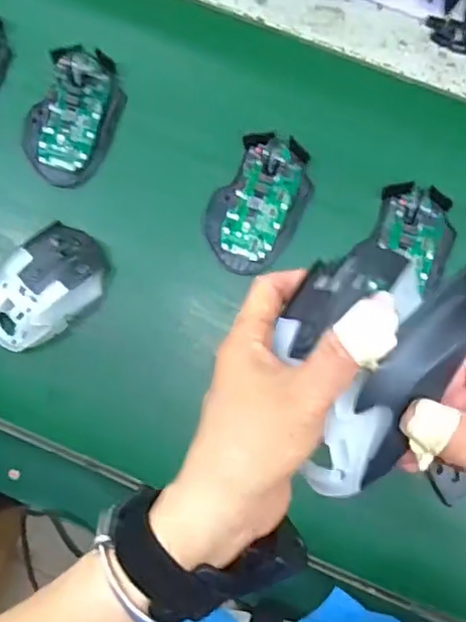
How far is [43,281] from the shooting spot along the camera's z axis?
525mm

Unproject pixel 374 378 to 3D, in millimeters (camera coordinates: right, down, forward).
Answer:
(60, 29, 259)

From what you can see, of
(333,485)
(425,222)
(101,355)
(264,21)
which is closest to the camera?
(333,485)

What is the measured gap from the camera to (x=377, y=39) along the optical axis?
1.792 feet

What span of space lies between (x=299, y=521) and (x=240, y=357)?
0.310 m

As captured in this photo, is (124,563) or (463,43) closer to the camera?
(124,563)

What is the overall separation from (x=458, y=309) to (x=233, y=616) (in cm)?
27.4

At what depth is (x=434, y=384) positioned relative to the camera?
0.848 feet

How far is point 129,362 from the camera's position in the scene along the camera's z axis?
67.8 cm

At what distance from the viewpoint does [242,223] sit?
0.533 meters

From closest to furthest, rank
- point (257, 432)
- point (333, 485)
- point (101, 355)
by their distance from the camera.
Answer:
1. point (257, 432)
2. point (333, 485)
3. point (101, 355)

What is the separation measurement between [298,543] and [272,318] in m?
0.121

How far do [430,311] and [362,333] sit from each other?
0.105 feet

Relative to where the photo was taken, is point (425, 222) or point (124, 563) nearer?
point (124, 563)

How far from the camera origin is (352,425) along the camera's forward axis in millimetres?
264

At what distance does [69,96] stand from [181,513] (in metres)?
0.423

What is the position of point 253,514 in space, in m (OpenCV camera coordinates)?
(0.009, 0.087, 0.260)

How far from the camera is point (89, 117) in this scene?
0.564 meters

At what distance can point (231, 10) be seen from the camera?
56.9 centimetres

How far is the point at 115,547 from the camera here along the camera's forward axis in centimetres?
26.3

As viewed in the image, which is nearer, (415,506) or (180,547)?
(180,547)

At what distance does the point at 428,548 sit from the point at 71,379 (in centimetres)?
39.3

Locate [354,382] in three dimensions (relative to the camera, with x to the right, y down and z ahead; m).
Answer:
(0.052, 0.031, 0.261)
